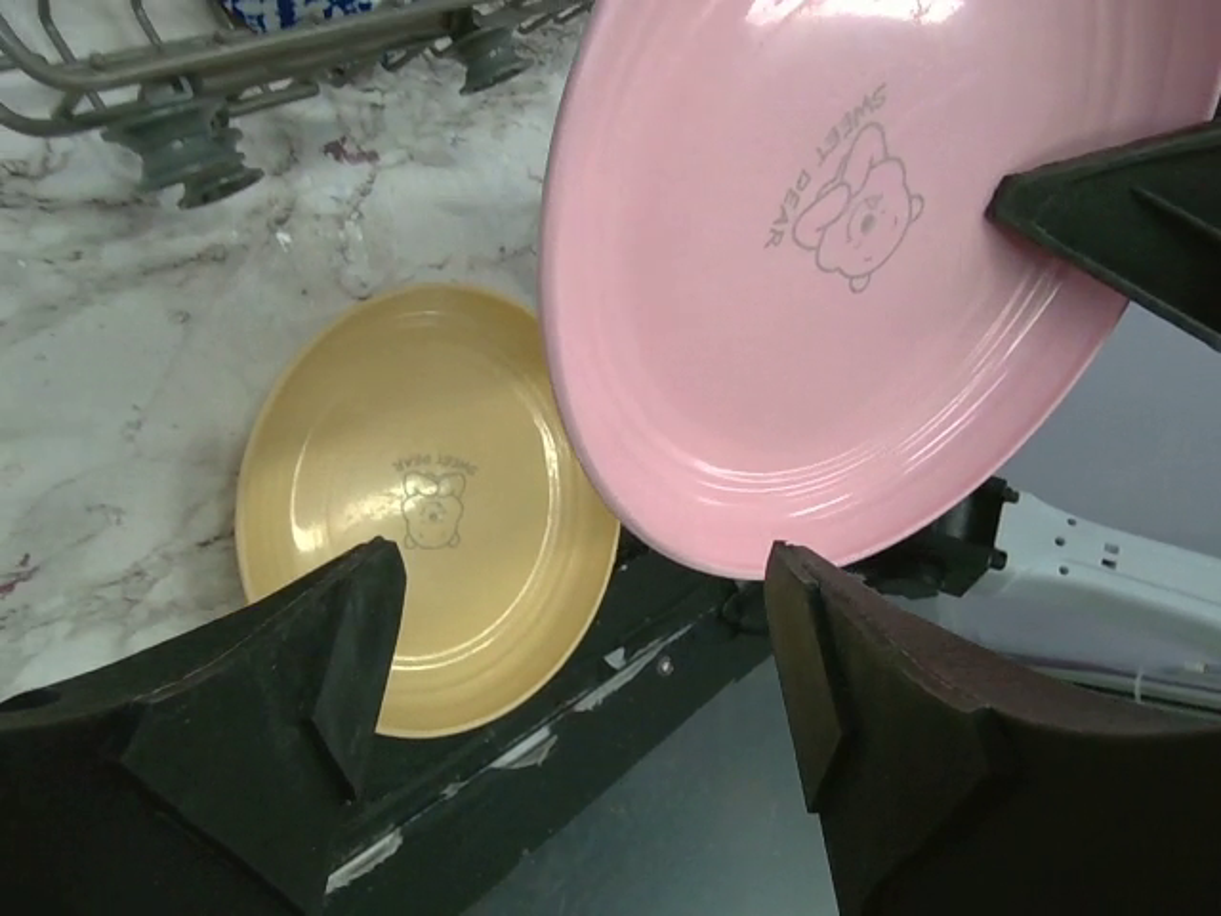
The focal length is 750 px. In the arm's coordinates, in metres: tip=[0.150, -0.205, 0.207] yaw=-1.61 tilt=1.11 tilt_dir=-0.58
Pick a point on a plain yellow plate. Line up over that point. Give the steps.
Plain yellow plate: at (413, 430)
Where the gripper would land: (249, 520)
Gap right in the image: about 0.079 m
Gap up in the image: about 0.036 m
Image right, in the arm's axes = (cos(yaw), sin(yaw)) = (cos(-1.61), sin(-1.61)) = (-0.039, -0.999)
Image up, in the arm's axes = (-sin(yaw), cos(yaw)) = (0.999, -0.039)
Move = gap right * image right + gap up * image up = 0.079 * (-0.039, -0.999) + 0.036 * (0.999, -0.039) = (0.033, -0.080) m
New position = tip + move = (0.150, -0.205) + (0.033, -0.080) = (0.183, -0.285) m
Distance to move = sqrt(0.033^2 + (-0.080)^2) = 0.087 m
Already lined up (within 0.02 m)? 0.087 >= 0.02, so no
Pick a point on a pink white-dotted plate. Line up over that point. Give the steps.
Pink white-dotted plate: at (804, 348)
Where the gripper would land: (249, 520)
Gap right in the image: about 0.081 m
Gap up in the image: about 0.051 m
Image right, in the arm's axes = (cos(yaw), sin(yaw)) = (cos(-1.61), sin(-1.61)) = (-0.039, -0.999)
Image up, in the arm's axes = (-sin(yaw), cos(yaw)) = (0.999, -0.039)
Move = gap right * image right + gap up * image up = 0.081 * (-0.039, -0.999) + 0.051 * (0.999, -0.039) = (0.048, -0.083) m
New position = tip + move = (0.150, -0.205) + (0.048, -0.083) = (0.198, -0.288) m
Distance to move = sqrt(0.048^2 + (-0.083)^2) = 0.096 m
Already lined up (within 0.02 m)? 0.096 >= 0.02, so no
